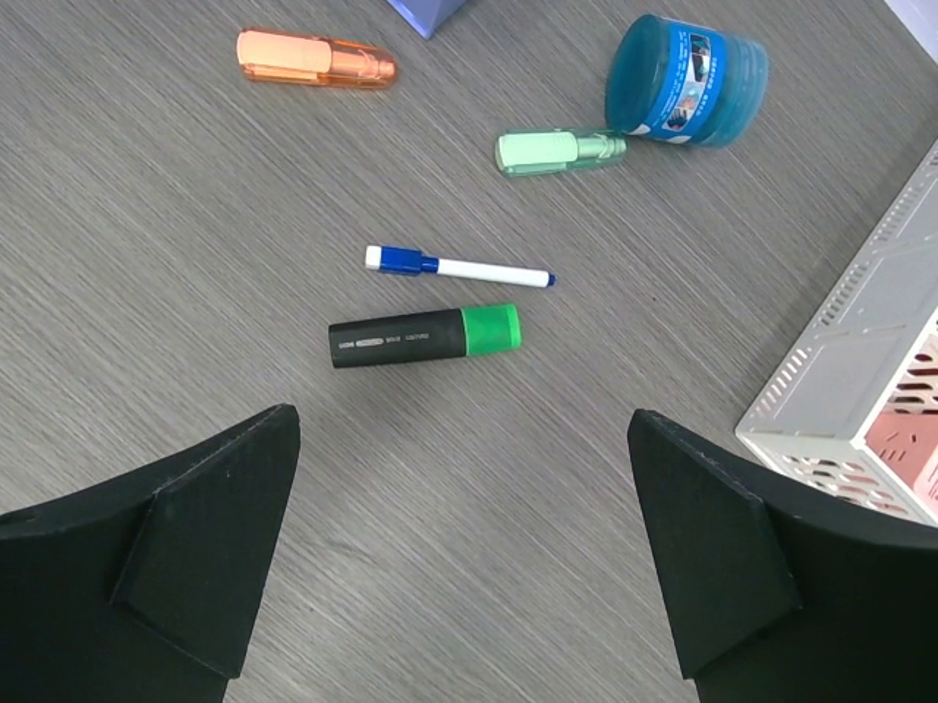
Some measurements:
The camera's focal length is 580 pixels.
Estimate the left/right move needed to align the gripper with the green highlighter located at x=525, y=153. Measure in cm. Digits only. Use signs: + is left. -> -3.4
Say which of the big white lattice file rack located at x=861, y=366 and the blue-capped pen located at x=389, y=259 is closer to the gripper's fingertips. -> blue-capped pen
How far to go forward till I'm level with the green highlighter located at x=525, y=153? Measure in cm. Digits only. -> 22.6
